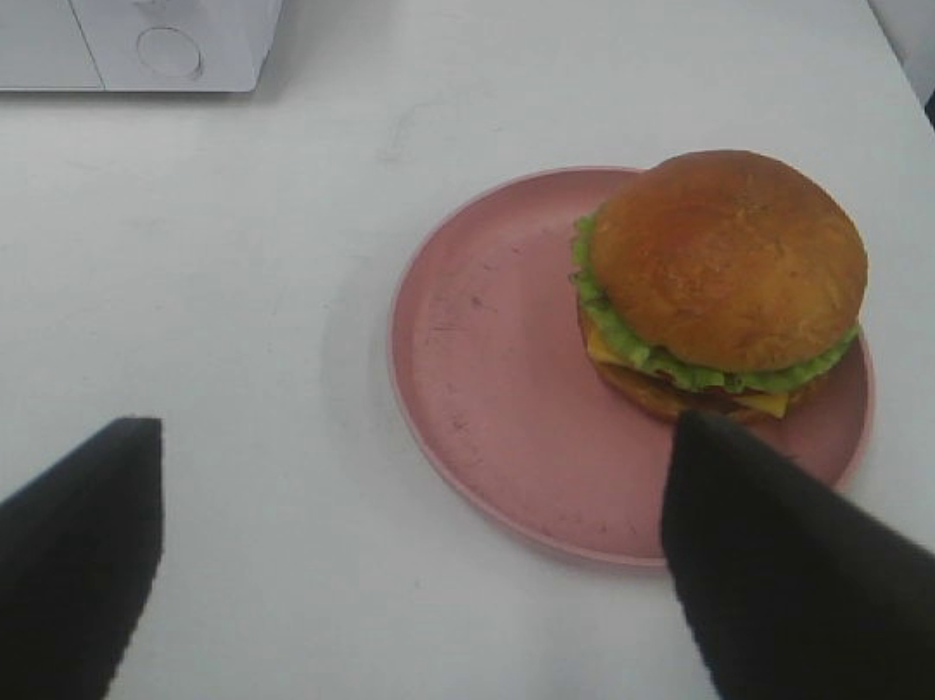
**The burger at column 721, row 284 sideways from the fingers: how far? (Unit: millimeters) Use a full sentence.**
Centering the tool tip on the burger at column 721, row 284 calls for a sideways translation of 118 mm right.

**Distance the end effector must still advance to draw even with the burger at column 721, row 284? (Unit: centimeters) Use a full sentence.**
Measured along the approach axis, the fingertips are short of the burger at column 721, row 284 by 19.4 cm.

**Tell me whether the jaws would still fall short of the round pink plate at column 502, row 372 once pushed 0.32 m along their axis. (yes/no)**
No.

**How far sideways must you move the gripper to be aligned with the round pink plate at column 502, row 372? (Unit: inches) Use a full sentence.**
The side-to-side move that centers the gripper on the round pink plate at column 502, row 372 is 1.8 in right.

